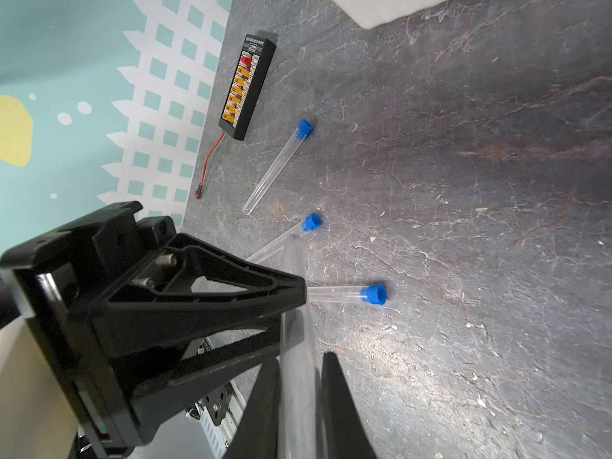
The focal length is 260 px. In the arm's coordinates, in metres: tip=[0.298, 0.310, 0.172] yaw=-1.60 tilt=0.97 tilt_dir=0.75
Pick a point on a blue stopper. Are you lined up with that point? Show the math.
Blue stopper: pixel (375, 293)
Going straight down, the gripper lands at: (444, 324)
Offset right in the picture ~ -0.051 m
Offset up in the picture ~ 0.021 m
Picture right, in the arm's axes = (cos(yaw), sin(yaw)) = (cos(-1.60), sin(-1.60)) = (-0.029, -1.000)
Picture up, in the arm's axes = (-sin(yaw), cos(yaw)) = (1.000, -0.029)
Move = offset right * picture right + offset up * picture up = -0.051 * (-0.029, -1.000) + 0.021 * (1.000, -0.029) = (0.022, 0.050) m
New position = tip + move = (0.298, 0.310) + (0.022, 0.050) = (0.320, 0.360) m
Distance to move = sqrt(0.022**2 + 0.050**2) = 0.055 m
Lined up (within 0.02 m)? 0.055 >= 0.02, so no
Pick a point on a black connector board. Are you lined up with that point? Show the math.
Black connector board: pixel (257, 50)
Going straight down, the gripper lands at: (444, 324)
Offset right in the picture ~ -0.220 m
Offset up in the picture ~ 0.348 m
Picture right, in the arm's axes = (cos(yaw), sin(yaw)) = (cos(-1.60), sin(-1.60)) = (-0.029, -1.000)
Picture up, in the arm's axes = (-sin(yaw), cos(yaw)) = (1.000, -0.029)
Move = offset right * picture right + offset up * picture up = -0.220 * (-0.029, -1.000) + 0.348 * (1.000, -0.029) = (0.354, 0.210) m
New position = tip + move = (0.298, 0.310) + (0.354, 0.210) = (0.652, 0.520) m
Distance to move = sqrt(0.354**2 + 0.210**2) = 0.412 m
Lined up (within 0.02 m)? 0.412 >= 0.02, so no
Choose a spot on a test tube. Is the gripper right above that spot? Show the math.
Test tube: pixel (305, 128)
Going straight down, the gripper lands at: (444, 324)
Offset right in the picture ~ -0.134 m
Offset up in the picture ~ 0.199 m
Picture right, in the arm's axes = (cos(yaw), sin(yaw)) = (cos(-1.60), sin(-1.60)) = (-0.029, -1.000)
Picture up, in the arm's axes = (-sin(yaw), cos(yaw)) = (1.000, -0.029)
Move = offset right * picture right + offset up * picture up = -0.134 * (-0.029, -1.000) + 0.199 * (1.000, -0.029) = (0.203, 0.128) m
New position = tip + move = (0.298, 0.310) + (0.203, 0.128) = (0.501, 0.438) m
Distance to move = sqrt(0.203**2 + 0.128**2) = 0.240 m
Lined up (within 0.02 m)? 0.240 >= 0.02, so no
